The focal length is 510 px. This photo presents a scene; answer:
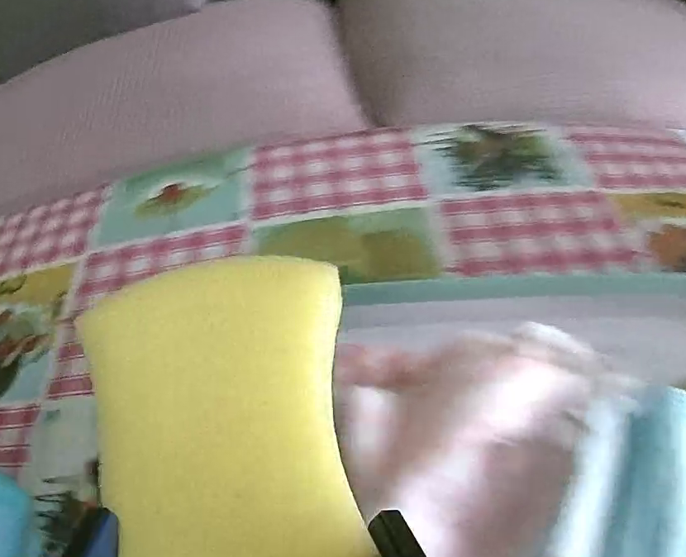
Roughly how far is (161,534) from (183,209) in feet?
0.961

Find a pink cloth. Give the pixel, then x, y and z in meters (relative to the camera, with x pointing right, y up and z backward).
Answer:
[467, 414], at (0.041, -0.042, -0.158)

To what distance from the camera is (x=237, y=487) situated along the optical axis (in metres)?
0.103

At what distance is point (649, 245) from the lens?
288 mm

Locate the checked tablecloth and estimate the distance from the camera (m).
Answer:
(336, 172), 0.364 m

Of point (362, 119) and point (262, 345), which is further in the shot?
point (362, 119)

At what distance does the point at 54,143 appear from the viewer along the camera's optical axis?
50.0 centimetres

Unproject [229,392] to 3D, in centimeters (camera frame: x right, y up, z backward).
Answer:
(-2.7, -2.7, -11.5)

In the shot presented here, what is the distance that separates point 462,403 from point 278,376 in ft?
0.237

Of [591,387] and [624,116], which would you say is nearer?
[591,387]

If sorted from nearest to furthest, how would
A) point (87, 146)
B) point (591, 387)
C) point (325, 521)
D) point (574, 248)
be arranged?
point (325, 521) < point (591, 387) < point (574, 248) < point (87, 146)

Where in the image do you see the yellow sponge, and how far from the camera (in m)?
[220, 438], 0.109 m

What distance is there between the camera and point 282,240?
32.2 cm

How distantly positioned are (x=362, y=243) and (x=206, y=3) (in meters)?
0.658

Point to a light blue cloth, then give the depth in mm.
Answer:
(644, 503), 140 mm

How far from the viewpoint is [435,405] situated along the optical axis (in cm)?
16.7

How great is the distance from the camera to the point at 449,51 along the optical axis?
51.5cm

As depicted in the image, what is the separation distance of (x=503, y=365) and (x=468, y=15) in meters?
0.563

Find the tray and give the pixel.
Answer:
[602,288]

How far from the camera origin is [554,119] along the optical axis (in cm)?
42.0

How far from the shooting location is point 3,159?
0.508 m

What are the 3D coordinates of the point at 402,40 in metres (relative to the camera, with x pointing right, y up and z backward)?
(0.082, 0.288, -0.565)
